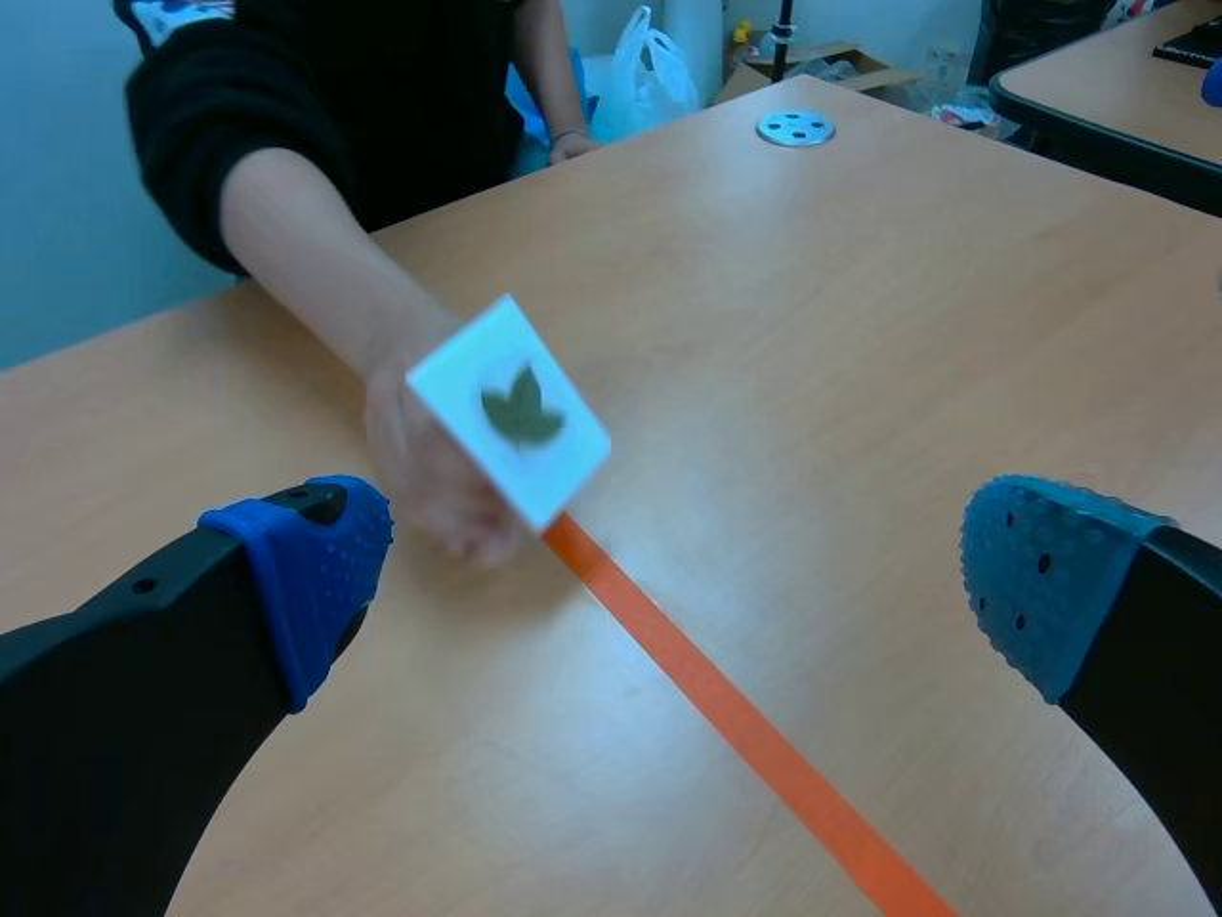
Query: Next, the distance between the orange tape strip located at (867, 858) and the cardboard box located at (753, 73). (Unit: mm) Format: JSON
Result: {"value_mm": 2385}
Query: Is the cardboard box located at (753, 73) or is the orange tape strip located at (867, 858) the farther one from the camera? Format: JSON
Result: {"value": "cardboard box"}
